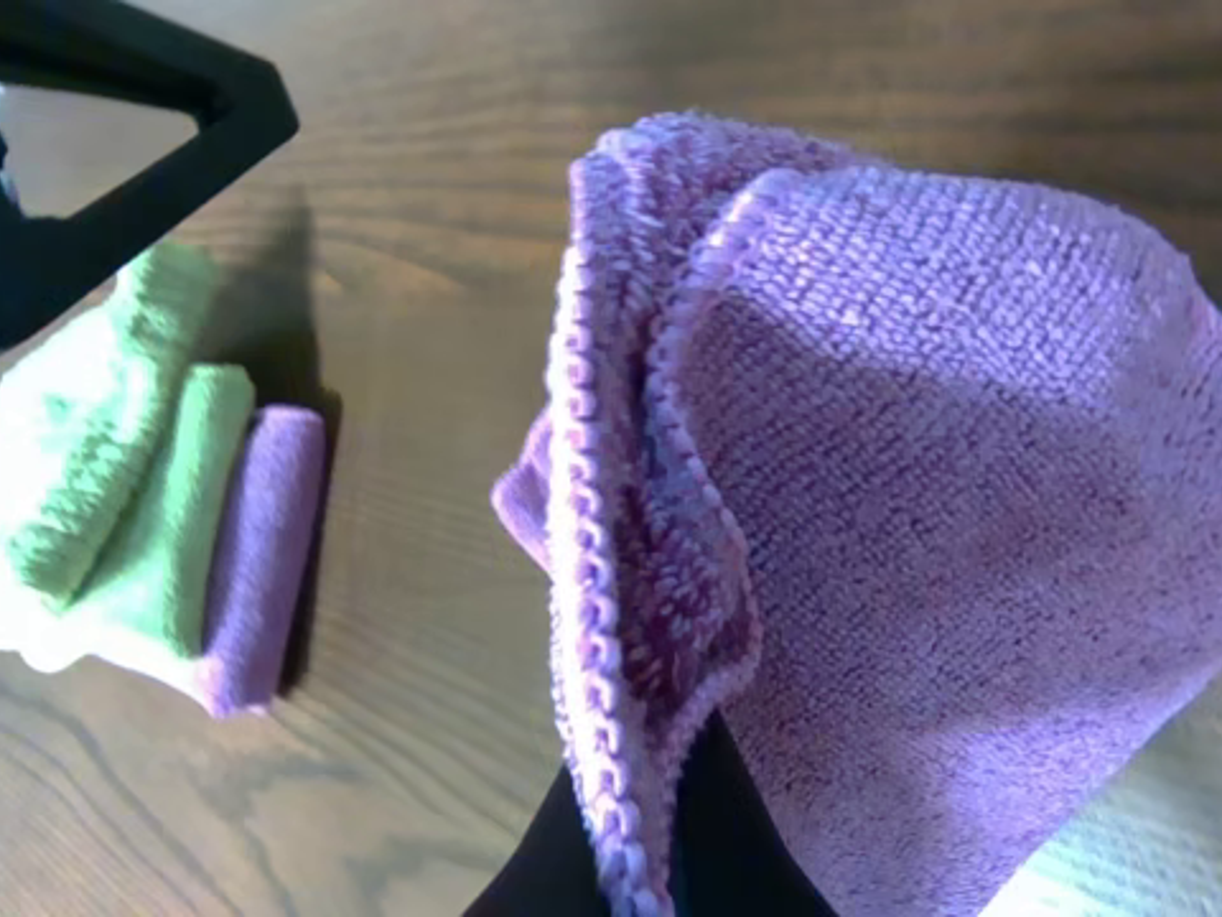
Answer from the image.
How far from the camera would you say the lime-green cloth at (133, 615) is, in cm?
~29.3 cm.
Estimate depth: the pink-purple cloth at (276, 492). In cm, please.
~31.5 cm.
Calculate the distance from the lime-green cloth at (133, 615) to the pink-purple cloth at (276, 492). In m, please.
~0.064 m.
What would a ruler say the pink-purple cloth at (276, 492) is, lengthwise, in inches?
~4.7 in.
